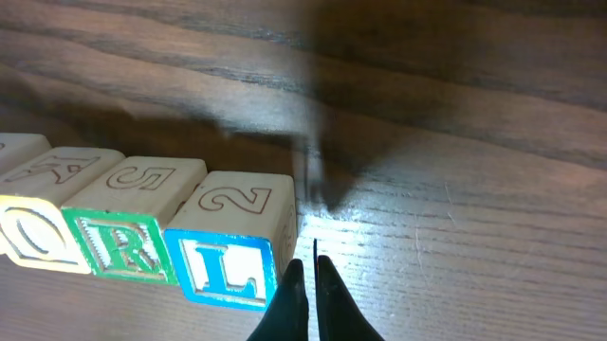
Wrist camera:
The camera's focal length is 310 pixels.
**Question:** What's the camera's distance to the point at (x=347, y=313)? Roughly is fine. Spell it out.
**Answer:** Sixty-one millimetres

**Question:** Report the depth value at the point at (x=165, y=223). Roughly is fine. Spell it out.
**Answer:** Eighty-three millimetres

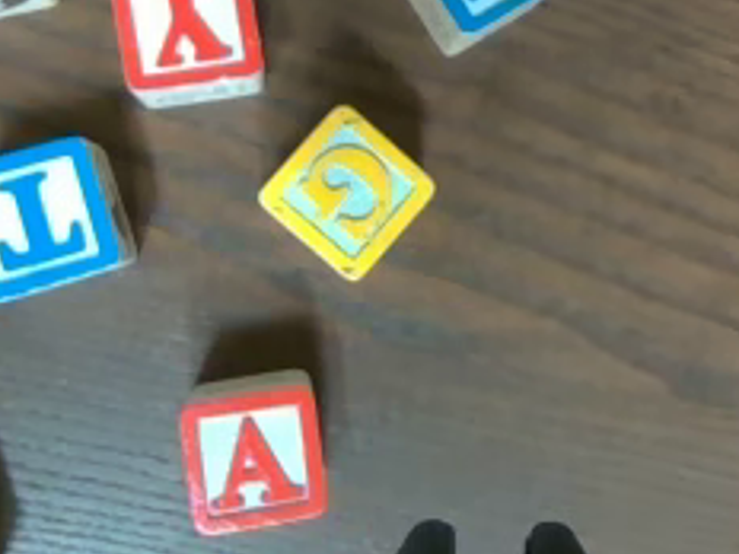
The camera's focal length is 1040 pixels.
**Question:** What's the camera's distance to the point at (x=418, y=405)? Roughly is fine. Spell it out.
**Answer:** Two hundred seventy-two millimetres

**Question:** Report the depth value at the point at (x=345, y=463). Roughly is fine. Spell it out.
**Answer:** Two hundred seventy-two millimetres

